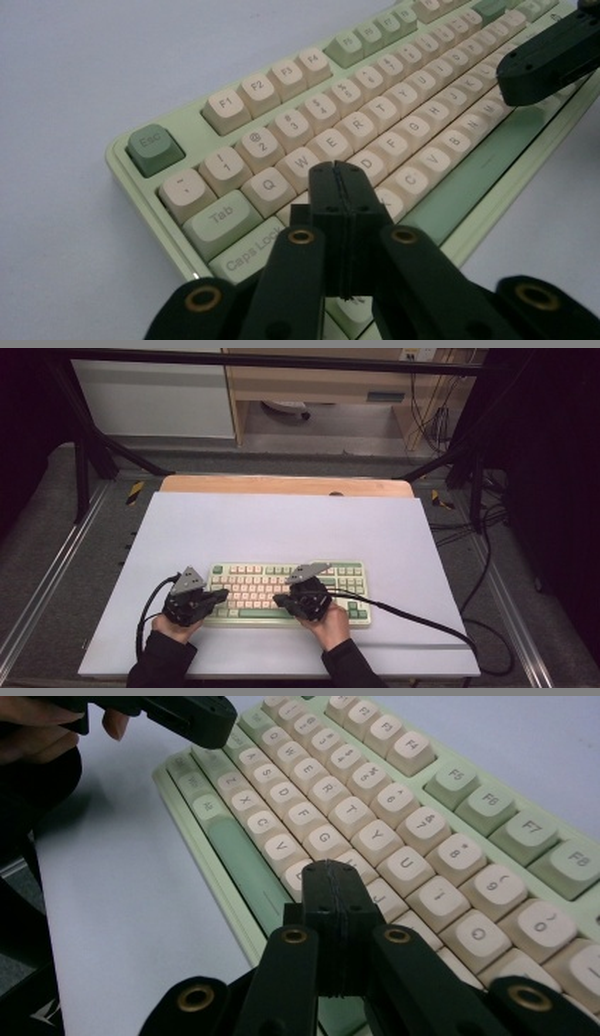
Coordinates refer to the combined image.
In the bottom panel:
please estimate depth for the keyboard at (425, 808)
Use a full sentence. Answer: From the viewpoint of this photo, the keyboard at (425, 808) is 5.4 inches away.
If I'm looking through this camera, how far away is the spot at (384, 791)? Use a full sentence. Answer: The image puts the spot at (384, 791) at a depth of 5.8 inches.
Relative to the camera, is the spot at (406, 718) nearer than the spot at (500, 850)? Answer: No.
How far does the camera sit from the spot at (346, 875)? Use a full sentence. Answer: Measured from the camera, the spot at (346, 875) is 3.3 inches away.
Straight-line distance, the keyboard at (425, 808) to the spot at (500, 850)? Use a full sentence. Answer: The distance of the keyboard at (425, 808) from the spot at (500, 850) is about 1.4 inches.
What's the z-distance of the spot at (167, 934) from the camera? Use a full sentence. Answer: The spot at (167, 934) lies at roughly 6.5 inches from the camera.
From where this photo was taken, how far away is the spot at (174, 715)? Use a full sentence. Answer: The estimated depth of the spot at (174, 715) from the camera is 5.7 inches.
